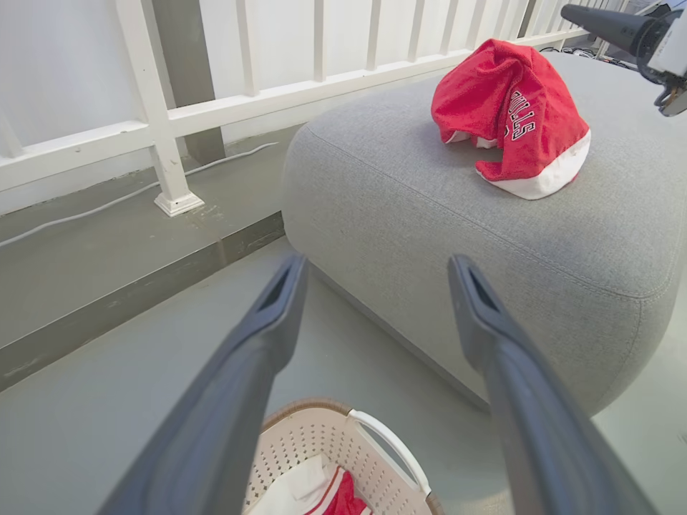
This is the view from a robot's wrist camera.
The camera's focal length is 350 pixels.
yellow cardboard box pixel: yellow cardboard box not found
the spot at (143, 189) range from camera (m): 0.759
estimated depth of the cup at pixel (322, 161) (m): not found
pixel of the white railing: (152, 129)
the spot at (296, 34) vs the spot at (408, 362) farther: spot at (296, 34)
